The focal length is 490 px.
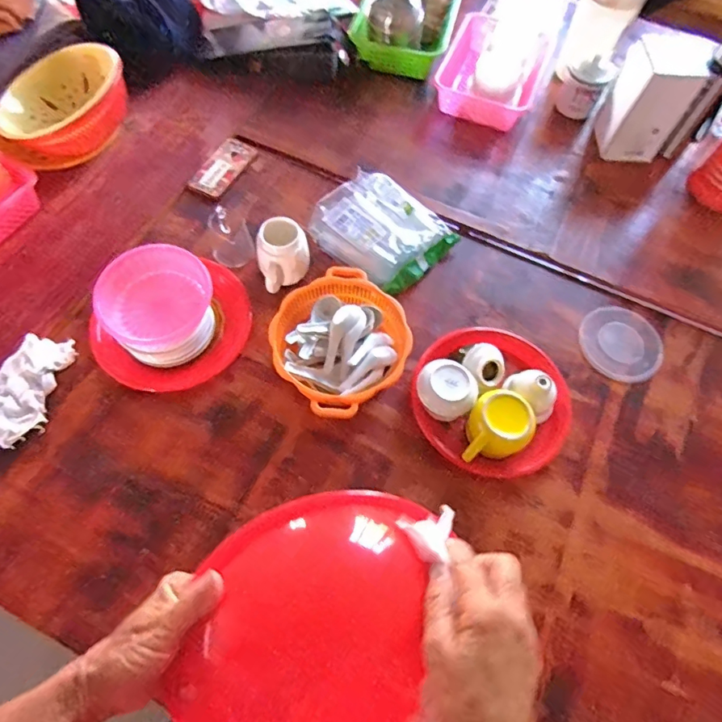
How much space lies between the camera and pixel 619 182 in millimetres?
1060

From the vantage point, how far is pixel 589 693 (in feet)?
2.131

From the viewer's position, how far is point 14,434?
765mm

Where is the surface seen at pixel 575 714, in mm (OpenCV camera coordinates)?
(279, 460, 643)

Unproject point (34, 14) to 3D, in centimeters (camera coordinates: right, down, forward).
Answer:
(-67.0, -71.0, 101.3)

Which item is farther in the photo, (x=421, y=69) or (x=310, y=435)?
(x=421, y=69)

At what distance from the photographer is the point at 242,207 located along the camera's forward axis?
0.967 meters

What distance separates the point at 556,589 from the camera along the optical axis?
0.701 m

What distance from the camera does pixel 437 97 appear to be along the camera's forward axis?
3.650 feet

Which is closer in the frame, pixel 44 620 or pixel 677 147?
pixel 44 620

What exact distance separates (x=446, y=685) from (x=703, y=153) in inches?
47.66

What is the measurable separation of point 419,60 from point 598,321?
73.3cm

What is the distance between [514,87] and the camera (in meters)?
1.055

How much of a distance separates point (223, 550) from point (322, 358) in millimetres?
460

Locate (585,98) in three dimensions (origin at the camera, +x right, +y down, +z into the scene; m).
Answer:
(0.487, -0.567, 1.069)

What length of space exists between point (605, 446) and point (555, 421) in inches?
3.83

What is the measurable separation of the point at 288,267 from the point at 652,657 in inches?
30.86

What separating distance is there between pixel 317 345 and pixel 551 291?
1.469ft

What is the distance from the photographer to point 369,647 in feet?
1.271

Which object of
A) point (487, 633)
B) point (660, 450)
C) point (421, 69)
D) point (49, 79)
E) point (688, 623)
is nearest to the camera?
point (487, 633)

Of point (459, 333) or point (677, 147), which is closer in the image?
point (459, 333)

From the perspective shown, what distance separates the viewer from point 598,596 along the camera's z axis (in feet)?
2.285

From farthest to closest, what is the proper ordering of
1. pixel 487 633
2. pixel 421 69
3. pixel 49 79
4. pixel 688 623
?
pixel 421 69 → pixel 49 79 → pixel 688 623 → pixel 487 633
